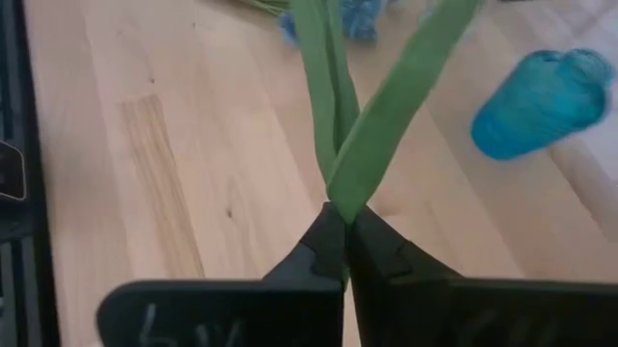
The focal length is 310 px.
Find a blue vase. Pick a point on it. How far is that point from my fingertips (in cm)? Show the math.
Where the fingertips would meet: pixel (339, 226), depth ≈ 10.9 cm
Blue vase: pixel (547, 102), depth ≈ 22.5 cm
Forward = object depth - fingertip depth = 22.5 - 10.9 = 11.6 cm
Right of the fingertips ≈ 16.2 cm
Down from the fingertips ≈ -7.0 cm
Straight-line distance = √(forward² + right² + down²) = √(11.6² + 16.2² + (-7.0)²) = 21.1 cm
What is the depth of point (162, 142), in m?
0.258
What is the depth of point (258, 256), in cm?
23.2
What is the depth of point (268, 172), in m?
0.259
